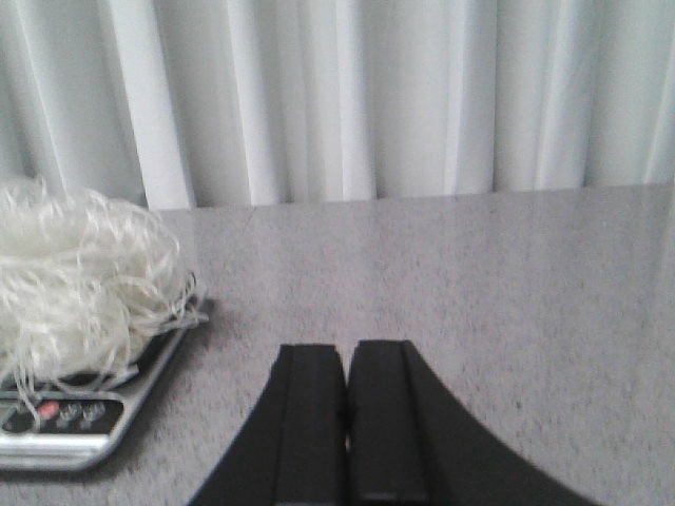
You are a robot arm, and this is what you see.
### Give an estimate of the distance between point x=96, y=336 and point x=518, y=76. Measure in millimetres.
588

### Where along the depth axis is point x=518, y=76, counting from the camera (millimetres)?
676

### Depth of point x=525, y=332 from the viewer (millimetres)?
398

### Depth to point x=360, y=356, please. Measure in millimetres.
102

### Can you tell me which is farther away, point x=528, y=174 or point x=430, y=328?
point x=528, y=174

